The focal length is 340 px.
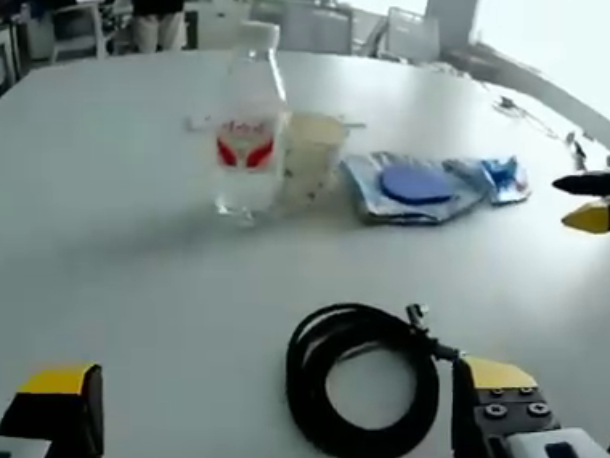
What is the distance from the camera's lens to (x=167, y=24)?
6.988ft

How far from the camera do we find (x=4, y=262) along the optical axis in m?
0.215

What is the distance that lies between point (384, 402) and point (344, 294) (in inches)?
3.70

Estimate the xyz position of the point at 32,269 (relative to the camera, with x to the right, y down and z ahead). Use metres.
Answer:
(-0.229, 0.036, 0.220)

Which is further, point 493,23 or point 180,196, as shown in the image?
point 493,23

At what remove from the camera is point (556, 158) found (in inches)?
28.20

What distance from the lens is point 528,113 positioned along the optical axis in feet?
3.560

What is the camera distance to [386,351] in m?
0.231

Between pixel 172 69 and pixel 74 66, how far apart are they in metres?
0.333

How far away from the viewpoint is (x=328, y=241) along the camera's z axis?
313 mm

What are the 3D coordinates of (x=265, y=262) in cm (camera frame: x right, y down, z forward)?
(-3.2, 2.8, 28.0)

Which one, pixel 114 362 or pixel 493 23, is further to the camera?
pixel 493 23

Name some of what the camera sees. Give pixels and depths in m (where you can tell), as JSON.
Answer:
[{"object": "black cable", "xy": [363, 378]}, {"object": "water bottle", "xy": [248, 142]}, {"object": "paper cup", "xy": [312, 158], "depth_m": 0.300}, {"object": "white table", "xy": [74, 229], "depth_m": 0.266}, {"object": "blue packet", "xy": [495, 172], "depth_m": 0.456}]

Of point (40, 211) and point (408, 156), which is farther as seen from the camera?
point (408, 156)

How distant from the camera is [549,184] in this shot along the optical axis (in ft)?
1.823

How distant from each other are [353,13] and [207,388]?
225.9 centimetres

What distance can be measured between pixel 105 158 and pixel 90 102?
24.6 centimetres

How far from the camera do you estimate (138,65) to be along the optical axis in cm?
71.5
